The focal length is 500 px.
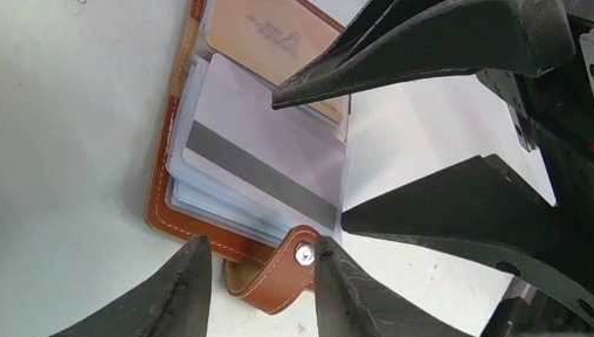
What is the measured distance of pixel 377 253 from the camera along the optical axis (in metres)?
0.269

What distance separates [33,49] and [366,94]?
191 mm

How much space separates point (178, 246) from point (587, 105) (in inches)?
5.76

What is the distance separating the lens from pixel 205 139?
0.645 feet

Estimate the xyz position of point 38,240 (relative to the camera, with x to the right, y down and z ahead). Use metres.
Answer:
(-0.082, 0.023, 0.153)

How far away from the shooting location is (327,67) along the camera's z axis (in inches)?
7.71

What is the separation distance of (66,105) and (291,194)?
9.9 centimetres

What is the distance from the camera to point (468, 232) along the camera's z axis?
0.198 m

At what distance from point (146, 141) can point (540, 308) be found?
31.1 centimetres

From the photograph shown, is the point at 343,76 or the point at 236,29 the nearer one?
the point at 343,76

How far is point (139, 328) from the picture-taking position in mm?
78

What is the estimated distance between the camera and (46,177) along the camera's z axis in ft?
0.528

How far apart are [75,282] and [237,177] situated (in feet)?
0.242

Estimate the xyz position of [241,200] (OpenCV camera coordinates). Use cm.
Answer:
(-2.3, 1.3, 20.1)

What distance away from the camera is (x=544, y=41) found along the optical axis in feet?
0.386

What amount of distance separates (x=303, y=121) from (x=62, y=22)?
0.370 feet

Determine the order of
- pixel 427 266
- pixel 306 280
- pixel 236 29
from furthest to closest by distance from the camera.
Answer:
pixel 427 266
pixel 236 29
pixel 306 280

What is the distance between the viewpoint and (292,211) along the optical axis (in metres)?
0.219

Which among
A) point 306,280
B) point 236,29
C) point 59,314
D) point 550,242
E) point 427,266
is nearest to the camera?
point 59,314

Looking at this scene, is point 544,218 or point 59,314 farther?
point 544,218

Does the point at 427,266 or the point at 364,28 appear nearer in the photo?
the point at 364,28

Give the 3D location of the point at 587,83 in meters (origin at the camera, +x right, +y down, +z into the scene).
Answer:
(0.087, -0.025, 0.157)

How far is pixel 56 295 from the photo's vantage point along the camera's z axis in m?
0.152
